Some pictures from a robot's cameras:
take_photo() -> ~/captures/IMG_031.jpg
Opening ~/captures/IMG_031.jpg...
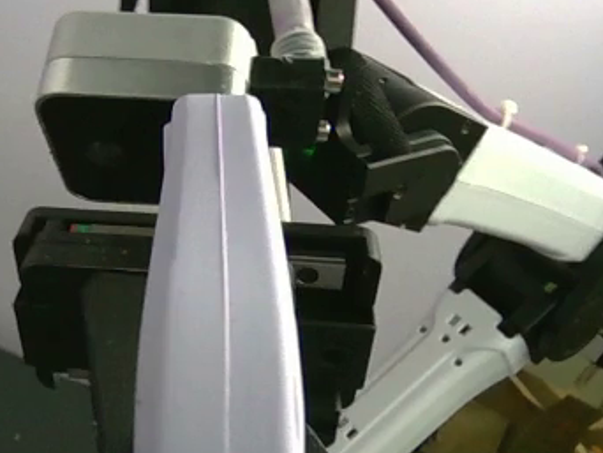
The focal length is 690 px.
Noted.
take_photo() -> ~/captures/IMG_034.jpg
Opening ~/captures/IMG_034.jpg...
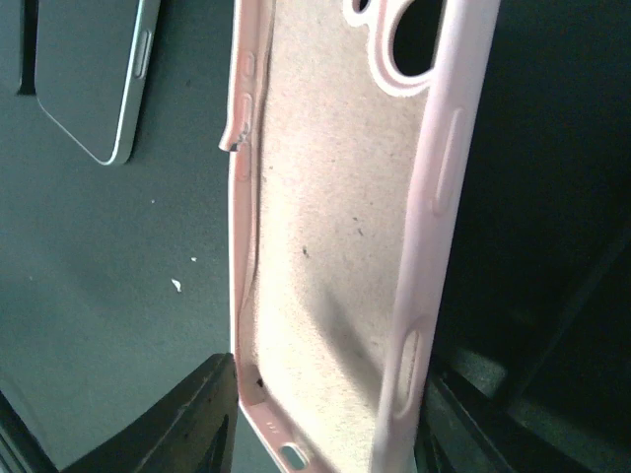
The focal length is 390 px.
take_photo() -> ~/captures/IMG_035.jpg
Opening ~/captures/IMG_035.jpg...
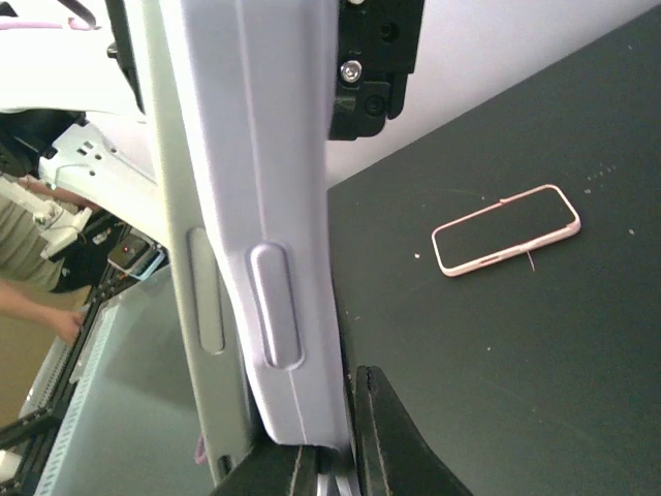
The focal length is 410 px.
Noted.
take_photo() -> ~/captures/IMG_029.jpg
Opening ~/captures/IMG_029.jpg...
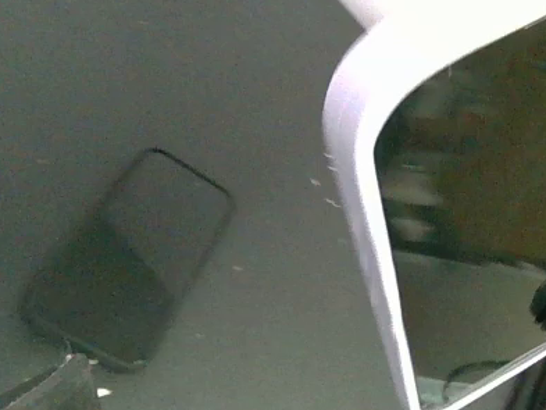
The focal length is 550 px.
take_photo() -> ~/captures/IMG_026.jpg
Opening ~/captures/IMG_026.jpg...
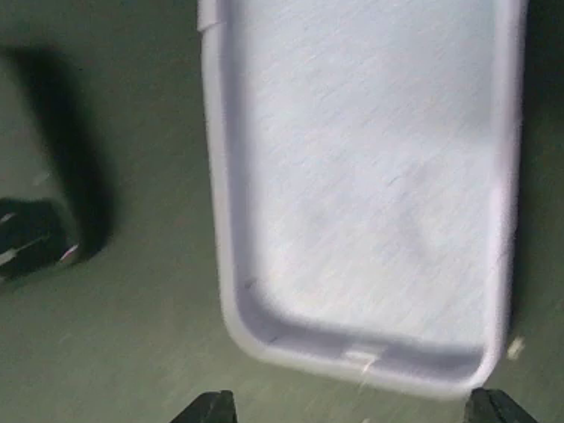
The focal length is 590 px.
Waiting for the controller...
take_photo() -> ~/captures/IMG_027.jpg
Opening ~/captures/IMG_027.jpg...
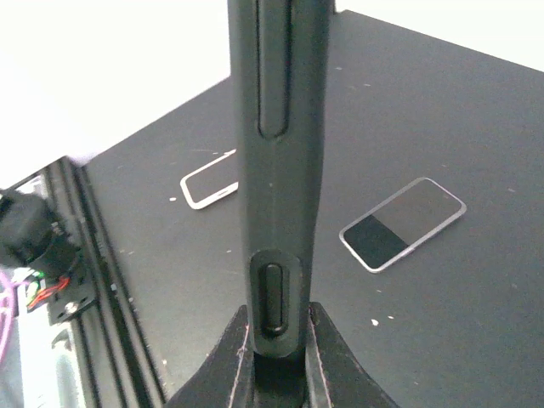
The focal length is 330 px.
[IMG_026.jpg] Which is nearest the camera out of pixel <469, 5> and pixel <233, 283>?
I'd say pixel <469, 5>.

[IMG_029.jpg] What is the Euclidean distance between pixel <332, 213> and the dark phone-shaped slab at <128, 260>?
Close to 18.2 centimeters.

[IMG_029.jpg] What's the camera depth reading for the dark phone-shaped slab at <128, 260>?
I'd say 35.3 centimeters.

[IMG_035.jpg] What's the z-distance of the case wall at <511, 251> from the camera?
Looks like 43.1 centimeters.

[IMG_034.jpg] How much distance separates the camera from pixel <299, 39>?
Approximately 10.5 centimeters.

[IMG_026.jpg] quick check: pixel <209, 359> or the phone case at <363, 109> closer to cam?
The phone case at <363, 109> is closer.

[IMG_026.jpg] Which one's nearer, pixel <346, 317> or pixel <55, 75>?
Closer: pixel <346, 317>

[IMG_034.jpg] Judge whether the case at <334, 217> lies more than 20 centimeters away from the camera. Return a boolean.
False

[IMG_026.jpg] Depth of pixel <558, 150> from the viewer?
The depth is 12.4 centimeters.

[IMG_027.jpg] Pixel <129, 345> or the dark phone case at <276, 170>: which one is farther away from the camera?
Looks like pixel <129, 345>.

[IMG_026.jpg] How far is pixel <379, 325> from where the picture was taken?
Somewhere near 15.3 centimeters.

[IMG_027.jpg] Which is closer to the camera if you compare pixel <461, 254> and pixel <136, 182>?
Pixel <461, 254> is closest.

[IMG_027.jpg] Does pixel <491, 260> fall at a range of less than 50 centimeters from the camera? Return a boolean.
True

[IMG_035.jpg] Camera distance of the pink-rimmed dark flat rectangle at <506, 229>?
Looks like 45.2 centimeters.

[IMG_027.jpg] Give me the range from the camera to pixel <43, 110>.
It's about 64.8 centimeters away.

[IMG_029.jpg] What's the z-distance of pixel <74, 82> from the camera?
Roughly 40.6 centimeters from the viewpoint.

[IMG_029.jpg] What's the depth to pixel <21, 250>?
Around 32.7 centimeters.

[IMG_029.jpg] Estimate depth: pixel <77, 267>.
It's roughly 33.6 centimeters from the lens.

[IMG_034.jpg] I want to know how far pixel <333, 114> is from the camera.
10.1 centimeters, roughly.

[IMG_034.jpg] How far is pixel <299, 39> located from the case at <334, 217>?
My estimate is 4.9 centimeters.

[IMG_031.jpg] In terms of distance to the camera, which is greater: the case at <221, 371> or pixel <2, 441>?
My answer is pixel <2, 441>.

